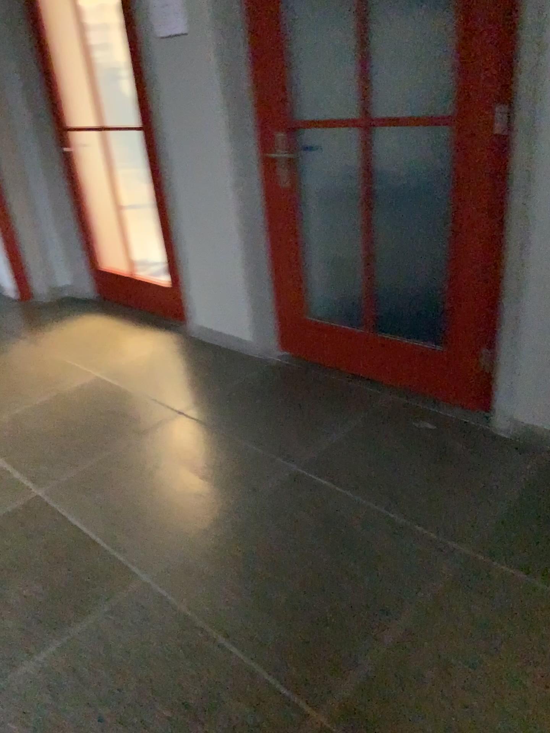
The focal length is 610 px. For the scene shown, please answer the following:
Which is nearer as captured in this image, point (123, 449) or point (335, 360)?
point (123, 449)

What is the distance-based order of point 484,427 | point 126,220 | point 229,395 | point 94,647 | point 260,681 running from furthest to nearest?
point 126,220, point 229,395, point 484,427, point 94,647, point 260,681

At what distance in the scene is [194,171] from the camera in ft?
9.85

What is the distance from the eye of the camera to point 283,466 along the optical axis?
229 centimetres

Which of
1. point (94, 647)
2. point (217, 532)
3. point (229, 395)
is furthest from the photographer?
point (229, 395)

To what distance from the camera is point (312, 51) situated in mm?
2457

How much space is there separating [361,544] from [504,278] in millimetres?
1064

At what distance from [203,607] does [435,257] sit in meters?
1.51

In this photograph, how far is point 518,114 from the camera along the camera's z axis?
6.34ft

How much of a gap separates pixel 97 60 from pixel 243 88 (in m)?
1.20

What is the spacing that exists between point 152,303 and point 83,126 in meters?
1.14

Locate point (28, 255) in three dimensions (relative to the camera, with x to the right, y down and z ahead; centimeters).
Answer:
(-168, -71, 418)

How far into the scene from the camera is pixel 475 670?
1.47m

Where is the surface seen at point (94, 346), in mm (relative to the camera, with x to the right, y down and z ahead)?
(-1024, -69, 3492)

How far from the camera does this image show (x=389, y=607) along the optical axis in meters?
1.66

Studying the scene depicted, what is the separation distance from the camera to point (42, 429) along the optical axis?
8.89 ft

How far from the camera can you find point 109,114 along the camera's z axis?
3.46m

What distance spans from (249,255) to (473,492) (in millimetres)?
1532

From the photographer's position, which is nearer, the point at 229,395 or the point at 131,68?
the point at 229,395

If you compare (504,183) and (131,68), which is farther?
(131,68)

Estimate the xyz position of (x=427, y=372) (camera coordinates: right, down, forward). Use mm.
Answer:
(643, 58, 2564)

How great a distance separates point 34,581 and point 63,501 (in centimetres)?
39

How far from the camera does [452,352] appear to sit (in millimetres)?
2428
